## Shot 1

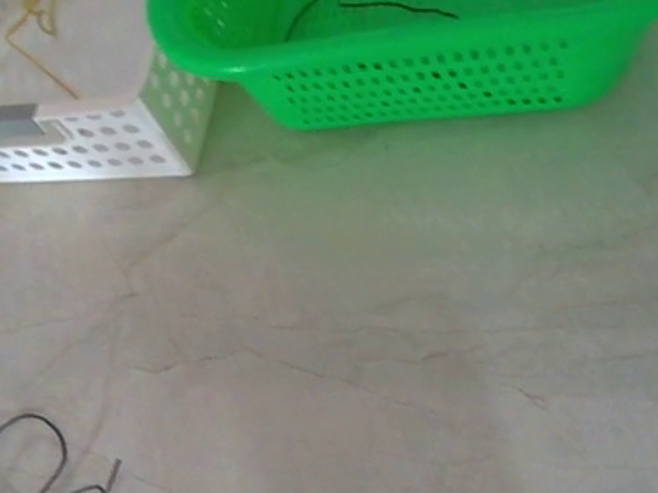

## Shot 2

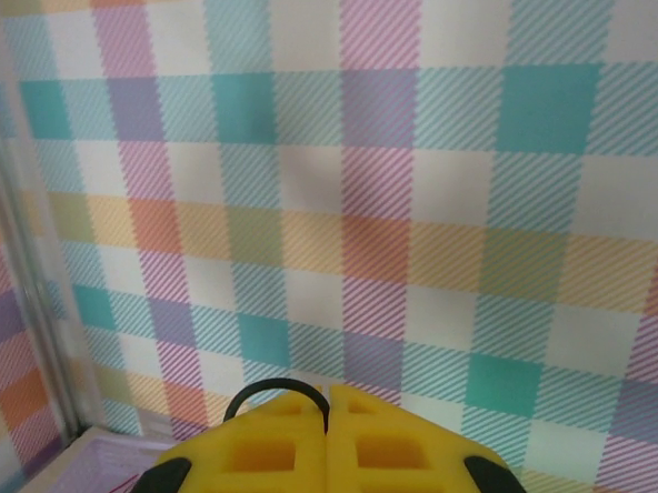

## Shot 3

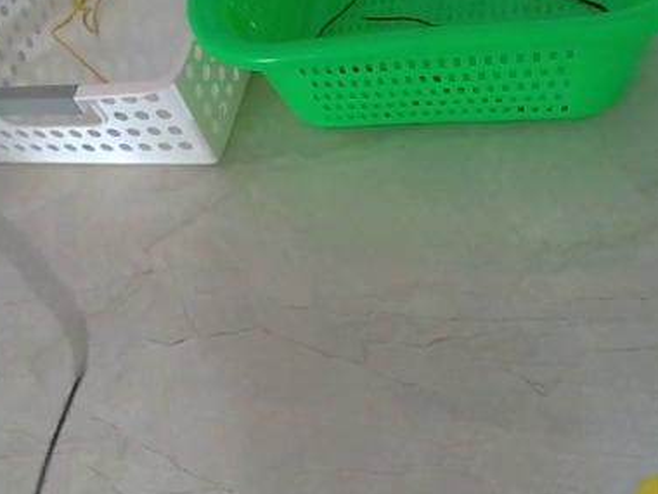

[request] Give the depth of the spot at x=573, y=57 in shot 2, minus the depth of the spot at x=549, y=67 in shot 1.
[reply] 10 centimeters
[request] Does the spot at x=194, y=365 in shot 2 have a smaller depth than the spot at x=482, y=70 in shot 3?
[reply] Nope
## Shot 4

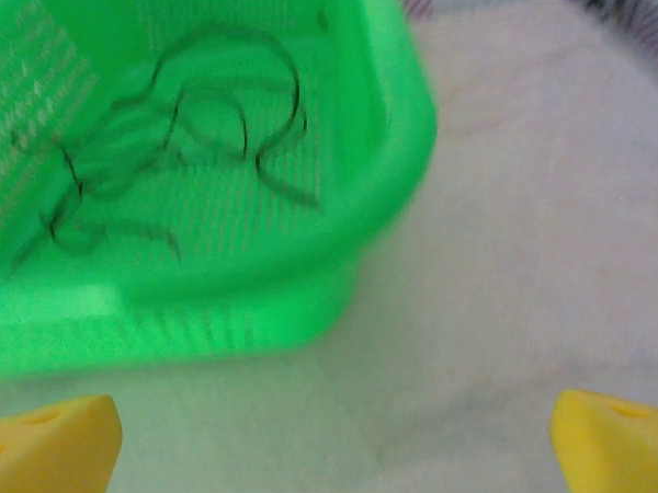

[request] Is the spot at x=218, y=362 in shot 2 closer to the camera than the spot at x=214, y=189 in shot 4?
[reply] Nope
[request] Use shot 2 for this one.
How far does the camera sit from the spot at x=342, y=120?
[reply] About 52 centimeters
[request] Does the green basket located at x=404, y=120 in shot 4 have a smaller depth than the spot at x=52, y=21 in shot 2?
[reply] Yep
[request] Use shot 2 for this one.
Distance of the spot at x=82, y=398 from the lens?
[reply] About 91 centimeters
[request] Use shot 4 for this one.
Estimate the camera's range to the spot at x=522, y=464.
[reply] About 15 centimeters
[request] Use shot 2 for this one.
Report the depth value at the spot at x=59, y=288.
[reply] About 80 centimeters
